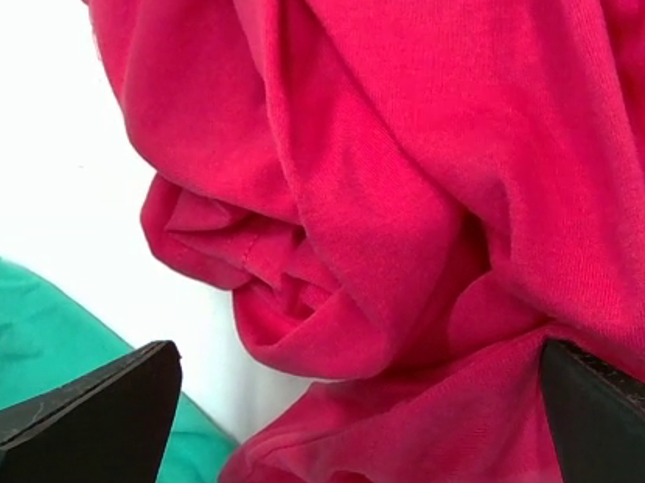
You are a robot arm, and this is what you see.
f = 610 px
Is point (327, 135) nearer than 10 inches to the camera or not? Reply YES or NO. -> YES.
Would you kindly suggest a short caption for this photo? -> A robot gripper reaches towards colourful, crumpled fabric.
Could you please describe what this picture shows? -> The picture shows a crumpled reddish-pink fabric item and part of a green fabric item on a white surface, with two dark gripper fingers at the lower edges.
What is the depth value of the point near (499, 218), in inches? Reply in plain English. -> That's 4.9 inches.
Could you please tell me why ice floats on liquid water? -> Ice floats because water expands as it freezes, which makes ice less dense than liquid water.
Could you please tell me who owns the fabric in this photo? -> I'm sorry, but I can't tell from the photo who owns it.
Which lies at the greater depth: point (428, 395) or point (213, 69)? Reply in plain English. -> It would be point (213, 69).
